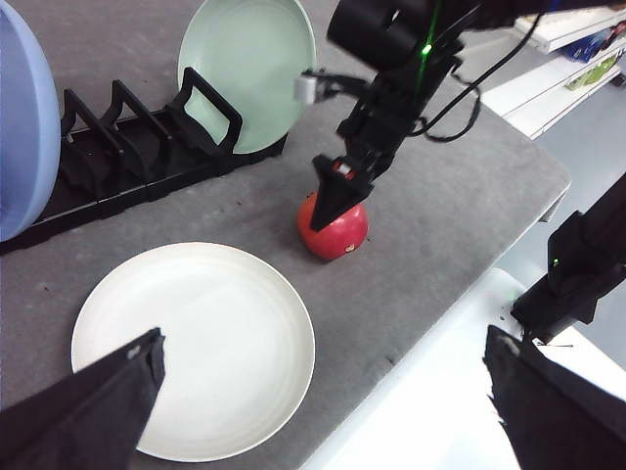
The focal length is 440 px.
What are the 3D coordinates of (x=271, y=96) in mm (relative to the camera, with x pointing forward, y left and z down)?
(547, 67, -169)

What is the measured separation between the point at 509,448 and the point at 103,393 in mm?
463

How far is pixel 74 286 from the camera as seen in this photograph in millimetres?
411

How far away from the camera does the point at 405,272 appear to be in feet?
1.826

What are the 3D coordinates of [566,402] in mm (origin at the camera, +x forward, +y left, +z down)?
(87, -47, 33)

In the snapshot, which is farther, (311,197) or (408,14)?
(311,197)

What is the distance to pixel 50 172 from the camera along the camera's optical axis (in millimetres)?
331

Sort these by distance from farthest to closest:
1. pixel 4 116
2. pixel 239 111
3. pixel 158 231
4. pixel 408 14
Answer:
pixel 239 111 > pixel 158 231 > pixel 4 116 > pixel 408 14

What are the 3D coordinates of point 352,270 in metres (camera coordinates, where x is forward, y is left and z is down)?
(0.531, -0.032, 0.044)

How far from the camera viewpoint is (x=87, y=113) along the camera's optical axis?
1.459 feet

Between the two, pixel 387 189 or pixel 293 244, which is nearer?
pixel 293 244

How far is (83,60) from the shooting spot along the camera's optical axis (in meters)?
0.609

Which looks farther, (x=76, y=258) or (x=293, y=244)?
(x=293, y=244)

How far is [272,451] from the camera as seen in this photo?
37.6 cm

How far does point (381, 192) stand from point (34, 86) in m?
0.439

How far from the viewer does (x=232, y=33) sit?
563mm

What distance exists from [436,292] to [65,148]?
1.489 ft

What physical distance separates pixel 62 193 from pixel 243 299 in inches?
8.49

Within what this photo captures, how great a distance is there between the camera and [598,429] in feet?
0.257

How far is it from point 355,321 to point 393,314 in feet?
0.166

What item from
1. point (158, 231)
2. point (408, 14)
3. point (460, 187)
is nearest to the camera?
point (408, 14)

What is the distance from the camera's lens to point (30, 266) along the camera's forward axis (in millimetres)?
408

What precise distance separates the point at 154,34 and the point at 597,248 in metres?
0.682
